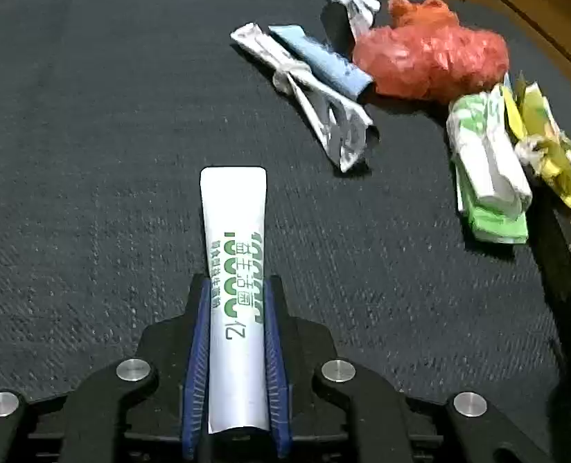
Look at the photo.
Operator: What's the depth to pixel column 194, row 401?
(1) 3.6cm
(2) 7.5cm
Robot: (2)
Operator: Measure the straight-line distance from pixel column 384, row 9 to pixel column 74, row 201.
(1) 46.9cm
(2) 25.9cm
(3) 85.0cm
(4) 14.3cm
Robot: (2)
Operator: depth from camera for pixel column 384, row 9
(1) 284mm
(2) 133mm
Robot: (1)
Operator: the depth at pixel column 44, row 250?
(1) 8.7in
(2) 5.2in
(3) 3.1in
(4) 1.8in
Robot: (2)
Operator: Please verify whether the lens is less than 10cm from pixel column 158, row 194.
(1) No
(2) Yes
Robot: (1)
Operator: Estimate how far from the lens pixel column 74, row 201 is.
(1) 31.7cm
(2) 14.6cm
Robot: (2)
